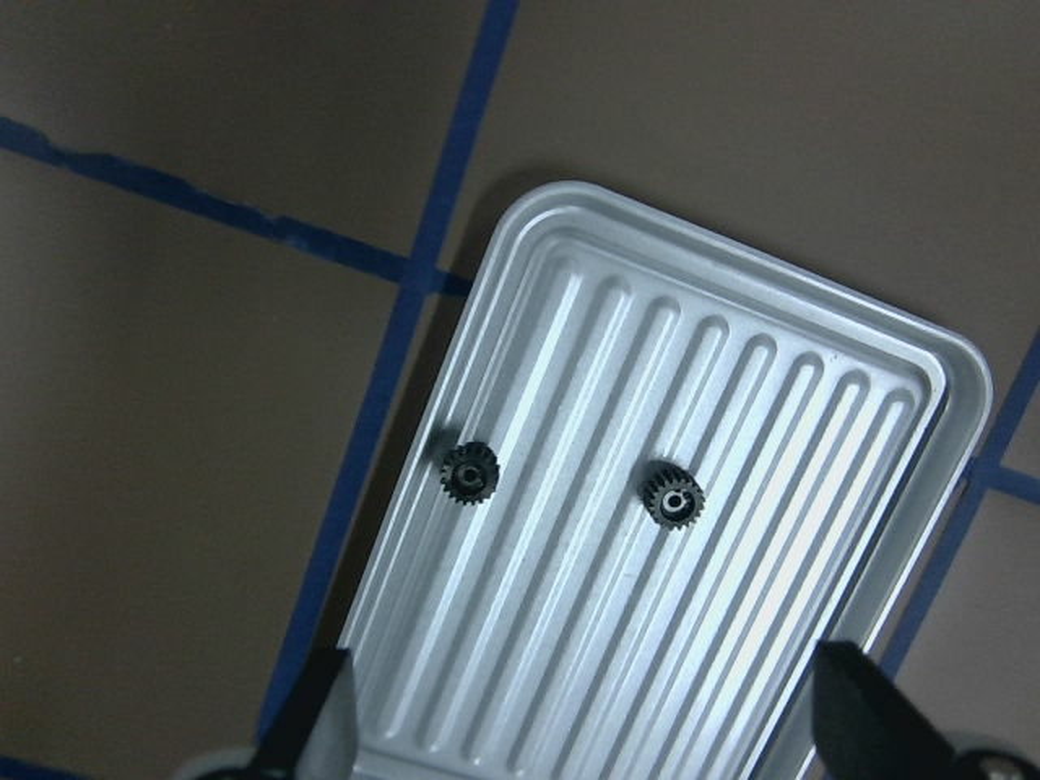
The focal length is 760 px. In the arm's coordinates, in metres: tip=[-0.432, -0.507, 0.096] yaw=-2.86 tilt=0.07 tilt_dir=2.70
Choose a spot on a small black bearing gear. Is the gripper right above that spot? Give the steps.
Small black bearing gear: at (467, 470)
Spot straight below the gripper: (541, 507)
Error right in the image ≈ -0.026 m
Error up in the image ≈ 0.016 m
Image right, in the arm's axes = (cos(yaw), sin(yaw)) = (cos(-2.86), sin(-2.86)) = (-0.961, -0.278)
Image up, in the arm's axes = (-sin(yaw), cos(yaw)) = (0.278, -0.961)
Move = error right × image right + error up × image up = -0.026 × (-0.961, -0.278) + 0.016 × (0.278, -0.961) = (0.029, -0.008) m
New position = tip + move = (-0.432, -0.507) + (0.029, -0.008) = (-0.403, -0.515) m
Distance to move = √(0.029² + (-0.008)²) = 0.030 m
Lined up (within 0.02 m)? 0.030 ≥ 0.02, so no
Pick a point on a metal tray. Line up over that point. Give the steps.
Metal tray: at (537, 632)
Spot straight below the gripper: (541, 507)
Error right in the image ≈ -0.002 m
Error up in the image ≈ -0.048 m
Image right, in the arm's axes = (cos(yaw), sin(yaw)) = (cos(-2.86), sin(-2.86)) = (-0.961, -0.278)
Image up, in the arm's axes = (-sin(yaw), cos(yaw)) = (0.278, -0.961)
Move = error right × image right + error up × image up = -0.002 × (-0.961, -0.278) + (-0.048) × (0.278, -0.961) = (-0.011, 0.047) m
New position = tip + move = (-0.432, -0.507) + (-0.011, 0.047) = (-0.443, -0.460) m
Distance to move = √((-0.011)² + 0.047²) = 0.048 m
Lined up already (within 0.02 m)? 0.048 ≥ 0.02, so no
